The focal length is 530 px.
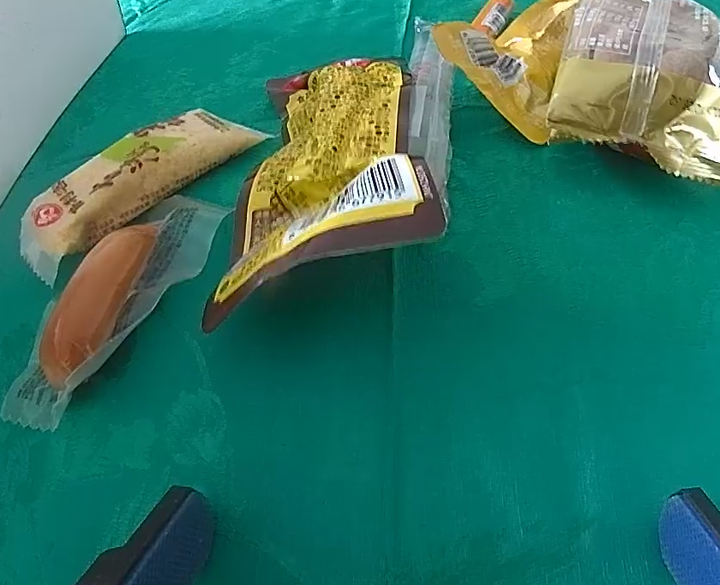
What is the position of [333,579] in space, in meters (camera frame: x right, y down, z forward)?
(-0.007, 0.060, 0.100)

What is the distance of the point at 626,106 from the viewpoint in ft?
0.517

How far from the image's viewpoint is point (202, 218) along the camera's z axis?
6.58 inches

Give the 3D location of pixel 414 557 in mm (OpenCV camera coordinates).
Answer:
(10, 56, 101)

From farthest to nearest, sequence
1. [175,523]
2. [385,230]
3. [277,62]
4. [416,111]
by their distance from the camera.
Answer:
[277,62] → [416,111] → [385,230] → [175,523]

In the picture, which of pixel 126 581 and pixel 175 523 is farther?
pixel 175 523

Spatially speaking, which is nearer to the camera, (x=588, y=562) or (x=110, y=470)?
(x=588, y=562)

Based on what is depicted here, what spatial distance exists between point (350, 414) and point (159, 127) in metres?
0.140

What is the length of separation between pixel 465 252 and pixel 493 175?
41 mm

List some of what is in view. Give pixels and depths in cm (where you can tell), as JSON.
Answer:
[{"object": "clear narrow wrapper", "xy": [430, 102]}, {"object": "shiny green patterned cloth", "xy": [512, 351], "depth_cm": 13.2}, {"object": "yellow flat pouch", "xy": [502, 67], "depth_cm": 19.8}, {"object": "barcode", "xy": [379, 185], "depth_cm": 12.9}, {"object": "clear-wrapped orange-brown bun", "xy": [105, 309]}, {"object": "small orange stick pack", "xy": [495, 11], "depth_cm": 26.1}]

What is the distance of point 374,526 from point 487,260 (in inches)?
3.31

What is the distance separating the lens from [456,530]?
10.4cm

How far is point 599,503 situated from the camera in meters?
0.102

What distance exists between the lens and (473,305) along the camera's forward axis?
143 mm

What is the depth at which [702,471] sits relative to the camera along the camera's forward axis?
10.2 cm

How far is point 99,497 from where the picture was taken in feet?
0.385

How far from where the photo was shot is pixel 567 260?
151mm

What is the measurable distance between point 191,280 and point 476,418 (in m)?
0.098
